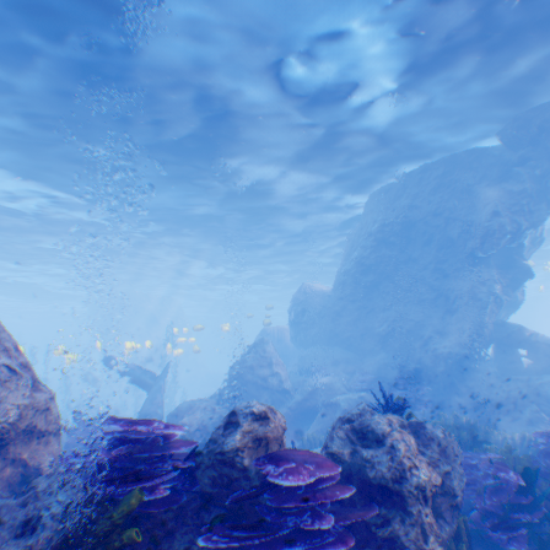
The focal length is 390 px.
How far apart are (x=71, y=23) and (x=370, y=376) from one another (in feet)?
51.1

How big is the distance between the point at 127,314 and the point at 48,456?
144 ft

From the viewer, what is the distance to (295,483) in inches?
148

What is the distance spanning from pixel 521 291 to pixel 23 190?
25619 millimetres

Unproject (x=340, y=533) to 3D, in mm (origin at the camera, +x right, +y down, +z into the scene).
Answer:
(712, 2758, 4074)

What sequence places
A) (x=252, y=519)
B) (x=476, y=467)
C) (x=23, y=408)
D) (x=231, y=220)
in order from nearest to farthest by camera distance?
(x=252, y=519)
(x=23, y=408)
(x=476, y=467)
(x=231, y=220)

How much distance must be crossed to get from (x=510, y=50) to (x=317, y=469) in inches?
503

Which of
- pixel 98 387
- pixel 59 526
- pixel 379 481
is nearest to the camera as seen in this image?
pixel 59 526

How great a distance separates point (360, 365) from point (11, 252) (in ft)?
92.4

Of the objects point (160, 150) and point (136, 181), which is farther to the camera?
point (136, 181)

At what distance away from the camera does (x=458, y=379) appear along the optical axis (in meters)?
15.9

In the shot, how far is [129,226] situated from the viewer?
26.1 m

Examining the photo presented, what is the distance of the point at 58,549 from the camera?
11.5 feet

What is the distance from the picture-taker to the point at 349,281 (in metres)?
20.4

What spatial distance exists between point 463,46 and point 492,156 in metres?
6.48

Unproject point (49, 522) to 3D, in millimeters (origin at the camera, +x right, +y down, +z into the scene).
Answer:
(-1974, 2197, 3607)

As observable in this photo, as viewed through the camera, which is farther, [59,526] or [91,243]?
[91,243]

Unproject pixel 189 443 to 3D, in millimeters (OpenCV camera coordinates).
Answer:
(-910, 1846, 4328)

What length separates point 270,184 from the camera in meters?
19.9

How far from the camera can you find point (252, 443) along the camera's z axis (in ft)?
14.5

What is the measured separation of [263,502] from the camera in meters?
4.19

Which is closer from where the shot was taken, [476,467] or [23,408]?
[23,408]

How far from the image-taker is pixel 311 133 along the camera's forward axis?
15.4m
